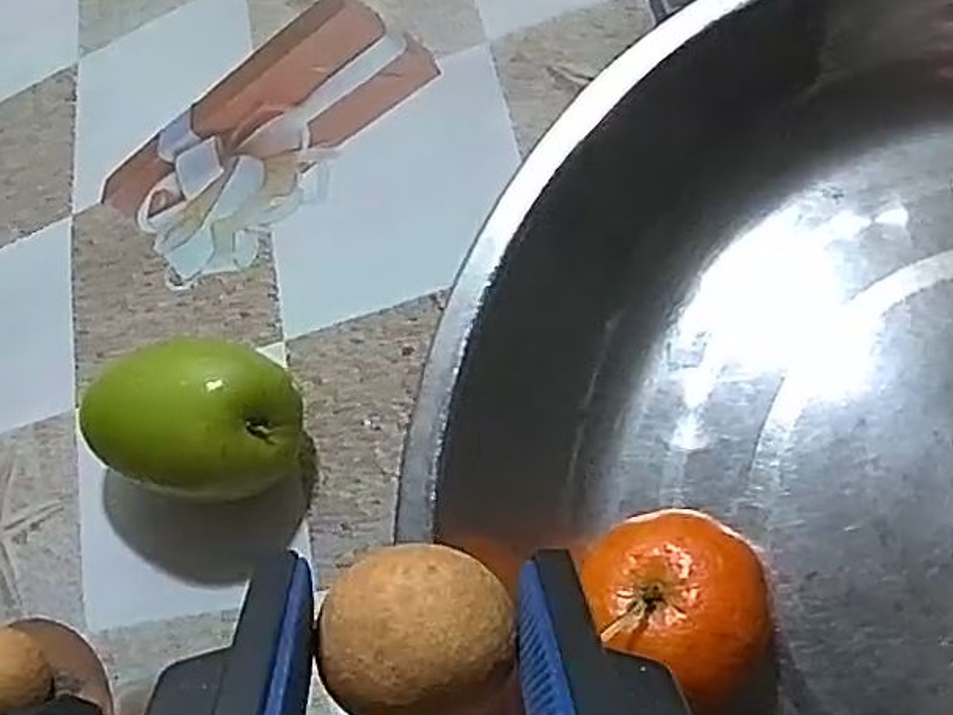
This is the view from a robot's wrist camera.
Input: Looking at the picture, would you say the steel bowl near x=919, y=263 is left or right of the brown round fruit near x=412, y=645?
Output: right
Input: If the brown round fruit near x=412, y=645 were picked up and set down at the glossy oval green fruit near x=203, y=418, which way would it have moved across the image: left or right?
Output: left
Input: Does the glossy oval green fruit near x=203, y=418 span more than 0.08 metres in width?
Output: no
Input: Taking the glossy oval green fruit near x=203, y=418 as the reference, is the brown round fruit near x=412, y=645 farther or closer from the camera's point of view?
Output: closer
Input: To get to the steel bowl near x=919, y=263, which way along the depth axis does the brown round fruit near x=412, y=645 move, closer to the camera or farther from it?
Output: farther
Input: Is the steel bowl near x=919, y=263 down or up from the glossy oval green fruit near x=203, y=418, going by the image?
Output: up
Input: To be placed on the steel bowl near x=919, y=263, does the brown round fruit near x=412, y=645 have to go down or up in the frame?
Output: up
